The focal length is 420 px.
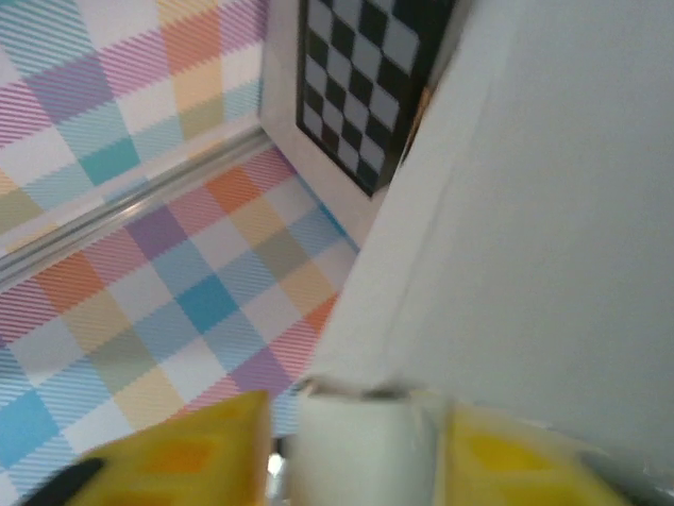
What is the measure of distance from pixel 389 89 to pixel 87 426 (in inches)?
27.64

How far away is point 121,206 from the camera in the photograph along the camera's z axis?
79.1 centimetres

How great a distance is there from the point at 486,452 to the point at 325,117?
559mm

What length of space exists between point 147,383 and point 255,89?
1.874 ft

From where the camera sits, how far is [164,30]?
21.58 inches

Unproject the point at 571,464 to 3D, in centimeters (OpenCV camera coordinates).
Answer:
(3.4, 3.1, 6.1)

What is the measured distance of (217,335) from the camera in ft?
2.54

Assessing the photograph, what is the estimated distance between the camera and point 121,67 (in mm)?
555

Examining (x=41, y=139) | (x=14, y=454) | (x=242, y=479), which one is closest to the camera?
(x=242, y=479)

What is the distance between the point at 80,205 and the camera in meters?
0.73

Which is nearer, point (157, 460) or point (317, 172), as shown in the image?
point (157, 460)

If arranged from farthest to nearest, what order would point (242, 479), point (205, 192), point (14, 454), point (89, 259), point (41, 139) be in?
point (205, 192) → point (89, 259) → point (14, 454) → point (41, 139) → point (242, 479)

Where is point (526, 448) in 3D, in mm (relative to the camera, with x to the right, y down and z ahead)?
(31, 32, 69)

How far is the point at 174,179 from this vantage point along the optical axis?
2.741 feet

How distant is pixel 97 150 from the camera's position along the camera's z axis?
2.137ft

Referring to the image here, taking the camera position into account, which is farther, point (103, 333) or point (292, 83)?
point (103, 333)

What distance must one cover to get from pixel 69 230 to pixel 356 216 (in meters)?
0.53

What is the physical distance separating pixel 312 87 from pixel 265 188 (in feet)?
1.17

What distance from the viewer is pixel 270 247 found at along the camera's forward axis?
85.5 centimetres

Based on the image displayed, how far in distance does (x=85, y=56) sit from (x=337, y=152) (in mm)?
342

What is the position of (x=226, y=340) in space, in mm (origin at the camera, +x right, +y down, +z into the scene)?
(-205, 164, 776)

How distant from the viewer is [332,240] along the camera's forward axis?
88.9cm
